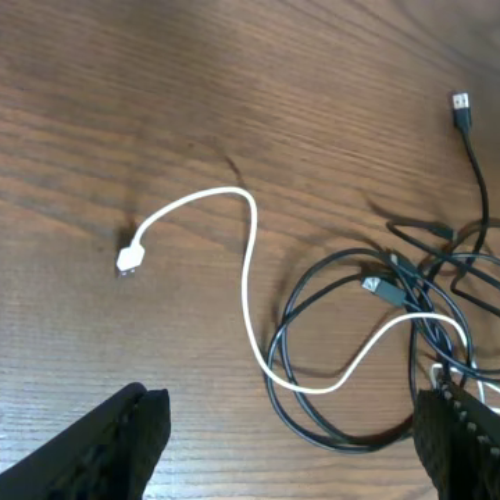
The along-axis distance from the fingertips to the plug at (131, 254) works out to 181 millimeters.
Compared with the fingertips, the plug at (131, 254) sits off to the side by 101 millimeters to the left.
